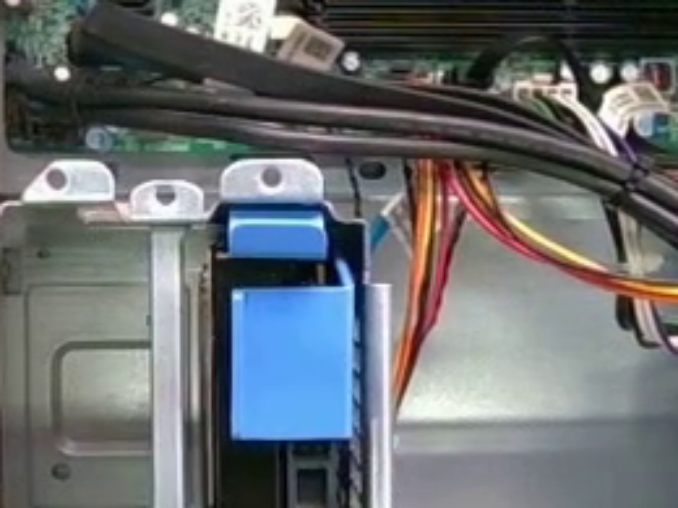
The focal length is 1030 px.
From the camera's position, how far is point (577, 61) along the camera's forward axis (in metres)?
0.299

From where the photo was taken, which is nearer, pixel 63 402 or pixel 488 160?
pixel 488 160

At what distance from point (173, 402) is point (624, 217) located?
14.4 cm

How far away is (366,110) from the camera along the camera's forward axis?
24.6 cm

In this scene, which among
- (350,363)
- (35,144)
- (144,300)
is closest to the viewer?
(350,363)

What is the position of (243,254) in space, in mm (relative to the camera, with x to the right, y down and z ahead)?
(-16, 0, 172)

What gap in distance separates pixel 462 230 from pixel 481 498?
0.087 metres

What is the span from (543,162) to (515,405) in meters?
0.107

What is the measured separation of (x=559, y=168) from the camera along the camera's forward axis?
0.261 metres

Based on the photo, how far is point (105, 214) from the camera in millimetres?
179

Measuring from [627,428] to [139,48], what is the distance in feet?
0.665

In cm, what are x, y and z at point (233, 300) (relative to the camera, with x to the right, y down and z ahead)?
(-1.8, 0.8, 17.4)

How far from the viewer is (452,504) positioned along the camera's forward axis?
33.7 centimetres

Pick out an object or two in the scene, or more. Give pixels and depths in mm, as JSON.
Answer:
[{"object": "disk", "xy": [290, 345], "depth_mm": 175}]

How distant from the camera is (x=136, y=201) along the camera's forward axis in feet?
0.561

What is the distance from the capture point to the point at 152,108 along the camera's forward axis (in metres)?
0.250

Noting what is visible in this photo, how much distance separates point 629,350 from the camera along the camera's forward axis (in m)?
0.343

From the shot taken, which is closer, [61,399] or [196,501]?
[196,501]
